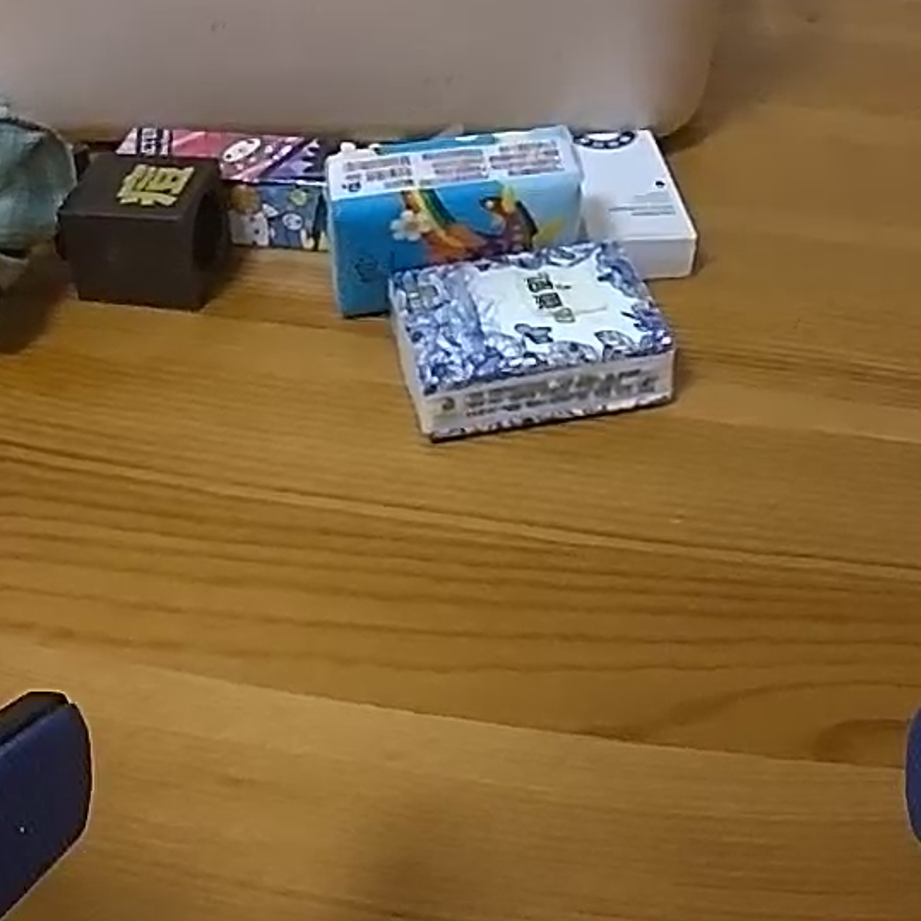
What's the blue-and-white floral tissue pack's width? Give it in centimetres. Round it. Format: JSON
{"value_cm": 7}

